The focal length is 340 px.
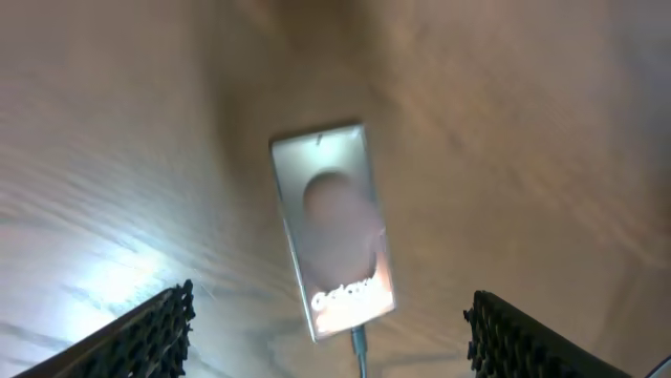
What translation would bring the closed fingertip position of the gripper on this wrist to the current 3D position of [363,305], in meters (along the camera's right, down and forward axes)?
(0.022, 0.064, 0.193)

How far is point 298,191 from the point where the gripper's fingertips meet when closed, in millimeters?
168

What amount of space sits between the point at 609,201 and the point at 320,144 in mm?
371

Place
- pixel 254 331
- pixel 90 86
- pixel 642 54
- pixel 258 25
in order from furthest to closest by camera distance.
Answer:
pixel 642 54 → pixel 254 331 → pixel 258 25 → pixel 90 86

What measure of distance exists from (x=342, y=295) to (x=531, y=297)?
8.95 inches

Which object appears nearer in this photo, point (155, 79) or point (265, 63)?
point (155, 79)

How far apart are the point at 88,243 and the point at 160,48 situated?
13.4 centimetres

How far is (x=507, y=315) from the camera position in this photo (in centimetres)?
7.7

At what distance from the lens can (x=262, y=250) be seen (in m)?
0.259

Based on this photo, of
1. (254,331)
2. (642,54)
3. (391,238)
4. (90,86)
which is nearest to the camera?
(90,86)

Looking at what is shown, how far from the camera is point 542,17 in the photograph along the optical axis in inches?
13.33

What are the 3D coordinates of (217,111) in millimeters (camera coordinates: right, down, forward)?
(-84, -54, 238)

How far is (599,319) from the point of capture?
0.418 metres

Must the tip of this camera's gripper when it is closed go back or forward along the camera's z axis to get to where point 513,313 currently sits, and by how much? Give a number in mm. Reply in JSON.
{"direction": "back", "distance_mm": 18}

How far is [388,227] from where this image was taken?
0.297 m

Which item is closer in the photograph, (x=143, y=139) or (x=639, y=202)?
(x=143, y=139)

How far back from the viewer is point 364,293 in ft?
0.944

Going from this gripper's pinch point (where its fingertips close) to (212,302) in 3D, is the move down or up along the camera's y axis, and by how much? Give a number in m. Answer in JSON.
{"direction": "down", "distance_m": 0.050}

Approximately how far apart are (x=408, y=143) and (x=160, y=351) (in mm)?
252

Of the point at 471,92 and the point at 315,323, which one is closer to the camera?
the point at 315,323

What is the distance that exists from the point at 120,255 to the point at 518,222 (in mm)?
356

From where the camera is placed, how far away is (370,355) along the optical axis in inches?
11.91

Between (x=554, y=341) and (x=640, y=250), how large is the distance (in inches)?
20.09

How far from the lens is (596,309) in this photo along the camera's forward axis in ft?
1.355

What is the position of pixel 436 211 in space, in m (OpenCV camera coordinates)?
(0.091, 0.020, 0.313)

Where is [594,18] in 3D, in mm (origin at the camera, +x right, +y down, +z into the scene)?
(279, -185, 365)

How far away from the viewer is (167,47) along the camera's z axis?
223 millimetres
